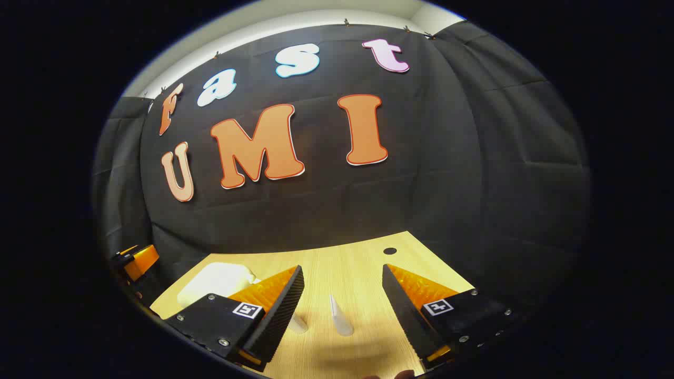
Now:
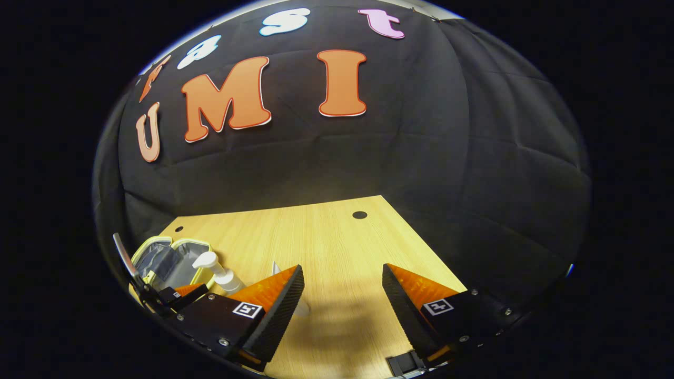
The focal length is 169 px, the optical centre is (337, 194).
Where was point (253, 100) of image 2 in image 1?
[286, 151]
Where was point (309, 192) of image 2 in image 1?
[343, 233]
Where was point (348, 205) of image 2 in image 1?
[378, 243]
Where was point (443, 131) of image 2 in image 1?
[458, 164]
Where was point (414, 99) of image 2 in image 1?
[428, 136]
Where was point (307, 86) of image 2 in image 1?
[333, 136]
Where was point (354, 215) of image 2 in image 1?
[384, 251]
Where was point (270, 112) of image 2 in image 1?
[303, 163]
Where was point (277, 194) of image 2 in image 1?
[313, 236]
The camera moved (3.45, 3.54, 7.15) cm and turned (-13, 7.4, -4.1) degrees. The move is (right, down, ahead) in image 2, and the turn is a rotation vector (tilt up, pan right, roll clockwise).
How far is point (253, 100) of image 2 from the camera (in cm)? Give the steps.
Same point in image 1: (286, 151)
Lens distortion: too large to triangulate
Depth by eye ≈ 42.7 cm
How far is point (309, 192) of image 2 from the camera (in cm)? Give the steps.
Same point in image 1: (343, 233)
Lens distortion: too large to triangulate
Depth by eye ≈ 69.2 cm
